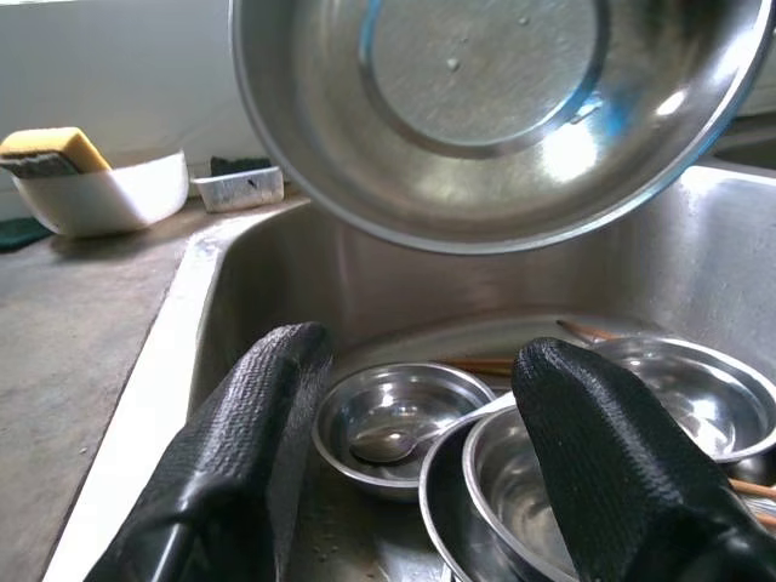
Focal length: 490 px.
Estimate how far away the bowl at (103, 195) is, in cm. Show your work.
Real size ~ 5.0 cm
Endpoints: (100, 172), (109, 232)
Size in the image = sqrt((109 - 100)**2 + (232 - 172)**2) = 61 px
Depth = focal length * real size / size in the image = 490 * 5.0 / 61 = 40.2 cm
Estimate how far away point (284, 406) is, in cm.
7.0
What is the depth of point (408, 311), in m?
0.533
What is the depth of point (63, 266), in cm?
36.1
